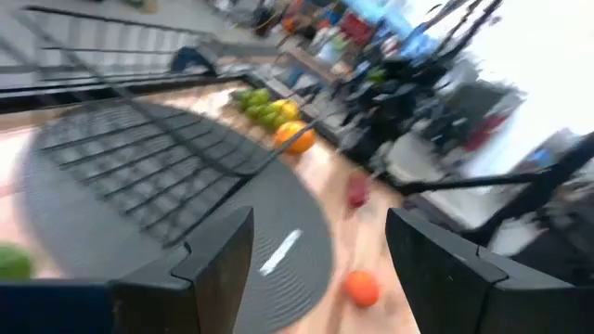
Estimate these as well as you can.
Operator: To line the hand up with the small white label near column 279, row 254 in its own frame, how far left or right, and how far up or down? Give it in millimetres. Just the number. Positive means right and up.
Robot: -33, -158
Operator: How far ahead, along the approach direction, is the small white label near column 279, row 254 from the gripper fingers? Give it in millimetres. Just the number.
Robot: 200
